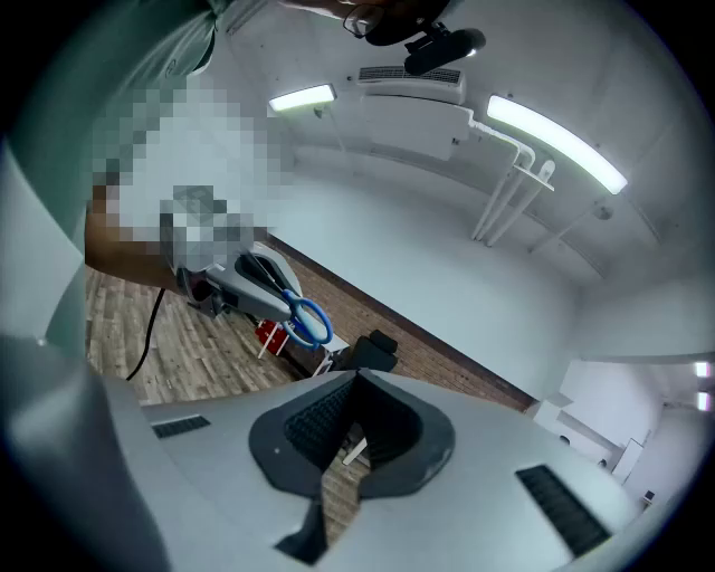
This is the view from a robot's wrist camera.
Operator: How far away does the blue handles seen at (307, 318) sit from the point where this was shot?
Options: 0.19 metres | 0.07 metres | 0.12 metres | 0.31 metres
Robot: 0.19 metres
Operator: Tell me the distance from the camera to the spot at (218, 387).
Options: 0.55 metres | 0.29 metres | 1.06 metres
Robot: 1.06 metres
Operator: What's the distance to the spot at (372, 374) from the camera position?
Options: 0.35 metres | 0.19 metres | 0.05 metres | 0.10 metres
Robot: 0.10 metres
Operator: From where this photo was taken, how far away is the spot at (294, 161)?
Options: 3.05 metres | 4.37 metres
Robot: 3.05 metres
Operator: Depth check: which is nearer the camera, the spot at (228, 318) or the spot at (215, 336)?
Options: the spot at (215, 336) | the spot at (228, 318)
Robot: the spot at (215, 336)
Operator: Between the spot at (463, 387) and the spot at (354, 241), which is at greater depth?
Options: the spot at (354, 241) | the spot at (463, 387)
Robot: the spot at (354, 241)
